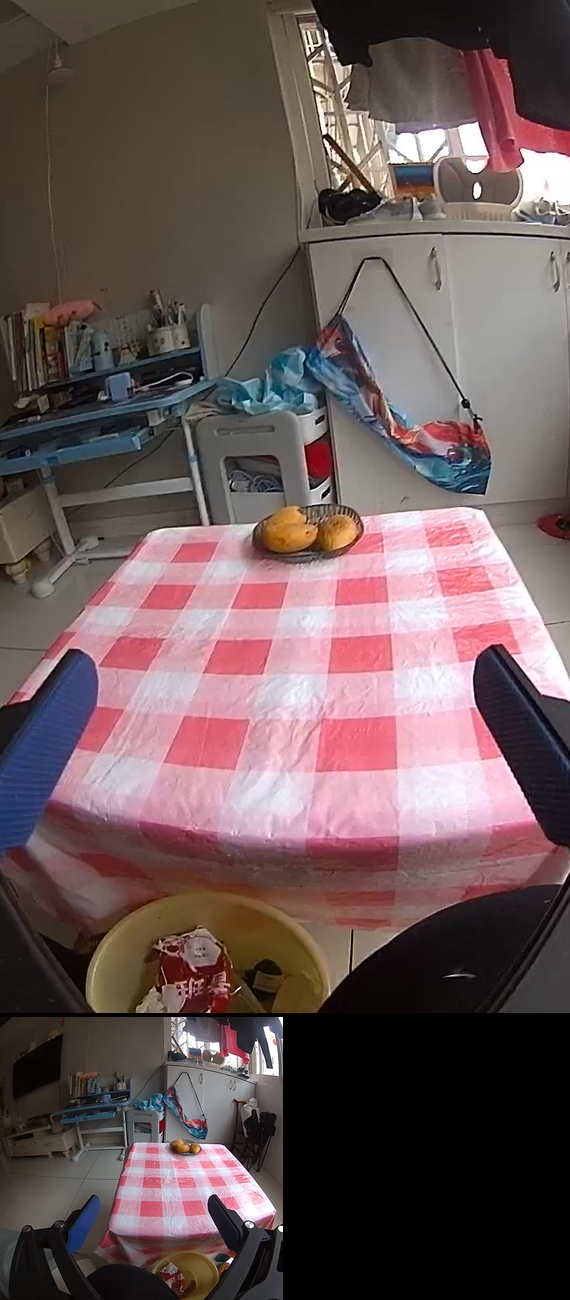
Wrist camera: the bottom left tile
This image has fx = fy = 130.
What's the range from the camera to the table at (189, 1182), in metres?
0.408 metres or so.
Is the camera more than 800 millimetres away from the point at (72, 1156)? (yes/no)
Yes
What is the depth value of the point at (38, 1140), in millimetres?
Estimated at 1347 millimetres.
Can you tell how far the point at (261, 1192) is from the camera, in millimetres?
I'd estimate 305 millimetres.
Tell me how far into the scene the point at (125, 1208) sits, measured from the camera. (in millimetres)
About 327 millimetres.
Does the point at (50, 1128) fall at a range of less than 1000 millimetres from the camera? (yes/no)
No
